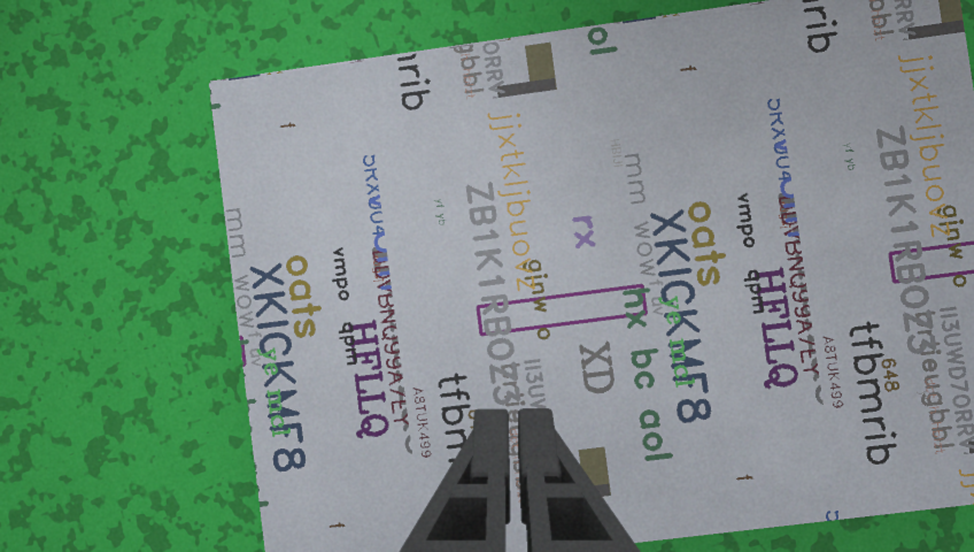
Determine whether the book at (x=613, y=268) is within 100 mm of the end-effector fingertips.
yes

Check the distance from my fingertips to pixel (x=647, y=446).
around 43 mm

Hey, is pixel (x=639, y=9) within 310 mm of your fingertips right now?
yes

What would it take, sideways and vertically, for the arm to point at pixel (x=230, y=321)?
left 84 mm / up 0 mm

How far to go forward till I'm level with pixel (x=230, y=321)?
around 48 mm

